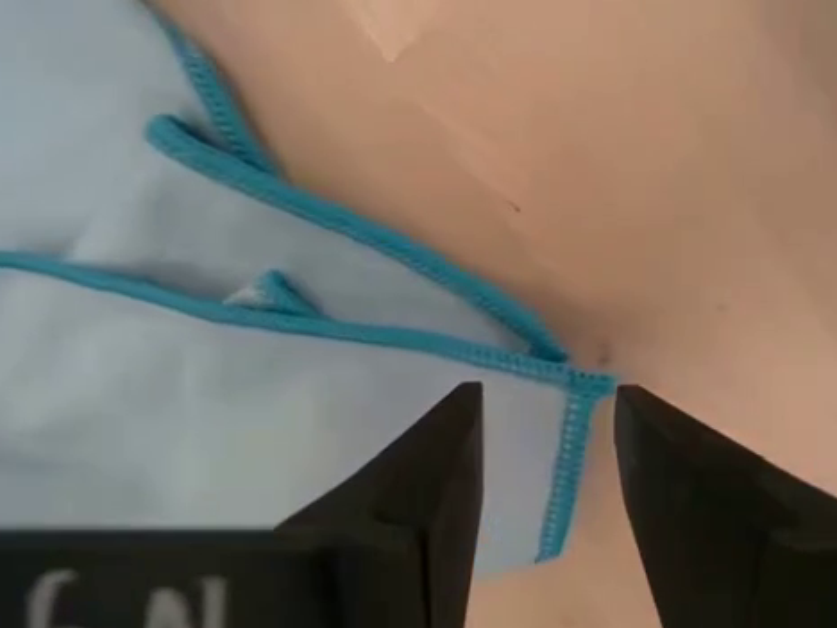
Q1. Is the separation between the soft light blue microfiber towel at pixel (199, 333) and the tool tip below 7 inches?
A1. yes

